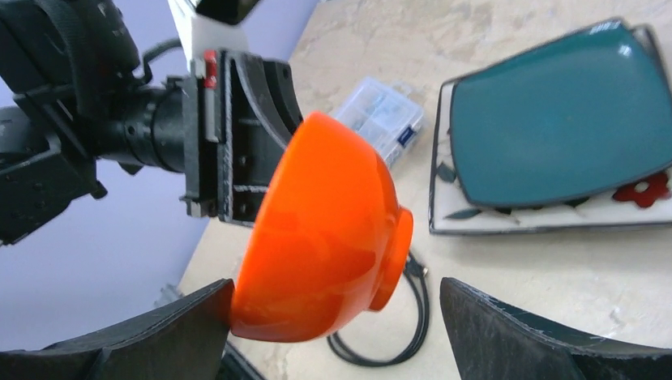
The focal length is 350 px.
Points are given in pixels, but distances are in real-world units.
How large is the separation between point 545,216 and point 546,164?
0.050 m

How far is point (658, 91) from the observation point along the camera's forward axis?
0.961 feet

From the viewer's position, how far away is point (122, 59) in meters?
0.216

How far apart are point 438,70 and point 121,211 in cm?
60.9

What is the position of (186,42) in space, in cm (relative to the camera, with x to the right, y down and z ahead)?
(-8.1, -8.0, 19.3)

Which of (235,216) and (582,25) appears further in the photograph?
(582,25)

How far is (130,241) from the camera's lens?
67.7 centimetres

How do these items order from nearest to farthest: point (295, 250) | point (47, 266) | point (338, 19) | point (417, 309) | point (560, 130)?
point (295, 250)
point (560, 130)
point (417, 309)
point (47, 266)
point (338, 19)

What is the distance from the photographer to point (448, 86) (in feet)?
1.469

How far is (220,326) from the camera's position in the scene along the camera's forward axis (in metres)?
0.125

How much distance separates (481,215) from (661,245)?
14.7cm

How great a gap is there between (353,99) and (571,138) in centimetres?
30.7

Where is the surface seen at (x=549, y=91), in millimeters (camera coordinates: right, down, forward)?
(219, -101, 357)

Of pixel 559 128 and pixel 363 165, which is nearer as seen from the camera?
pixel 363 165

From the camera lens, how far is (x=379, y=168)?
0.148m

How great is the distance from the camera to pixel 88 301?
0.651m

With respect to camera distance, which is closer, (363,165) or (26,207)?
(363,165)

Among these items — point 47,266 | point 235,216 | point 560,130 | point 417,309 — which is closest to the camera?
point 235,216

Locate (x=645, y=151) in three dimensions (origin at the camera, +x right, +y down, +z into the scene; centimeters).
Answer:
(25.1, -3.1, 27.9)

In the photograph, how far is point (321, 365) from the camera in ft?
1.479

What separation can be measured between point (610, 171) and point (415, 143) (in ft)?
0.794

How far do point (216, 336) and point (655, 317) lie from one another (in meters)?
0.347

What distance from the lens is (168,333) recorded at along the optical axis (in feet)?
0.288
